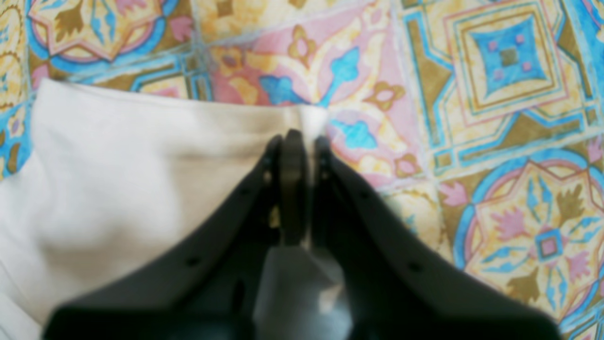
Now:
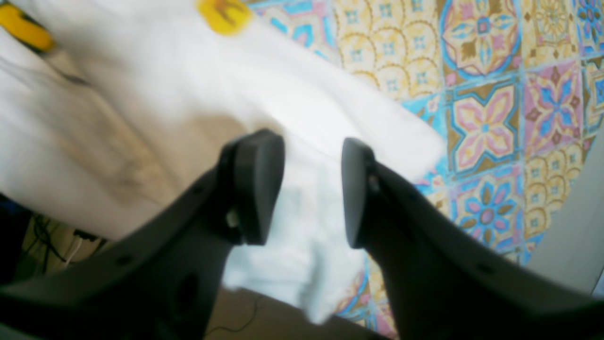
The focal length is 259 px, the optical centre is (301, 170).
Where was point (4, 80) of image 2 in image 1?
out of view
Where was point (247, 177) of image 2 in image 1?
moved
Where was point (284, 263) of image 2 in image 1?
out of view
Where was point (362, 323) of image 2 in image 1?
out of view
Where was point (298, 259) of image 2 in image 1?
out of view
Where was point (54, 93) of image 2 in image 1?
out of view
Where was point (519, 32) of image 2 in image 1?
out of view
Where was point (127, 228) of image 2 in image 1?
out of view
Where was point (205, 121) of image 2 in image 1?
out of view
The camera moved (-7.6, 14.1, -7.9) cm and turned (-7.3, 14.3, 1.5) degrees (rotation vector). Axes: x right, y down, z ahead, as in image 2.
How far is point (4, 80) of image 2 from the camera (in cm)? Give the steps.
Match in image 1: out of view, so can't triangulate
Estimated depth ≈ 13.8 cm
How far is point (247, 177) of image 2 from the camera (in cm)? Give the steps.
Match in image 1: it moved, so can't triangulate
Estimated depth ≈ 8.6 cm
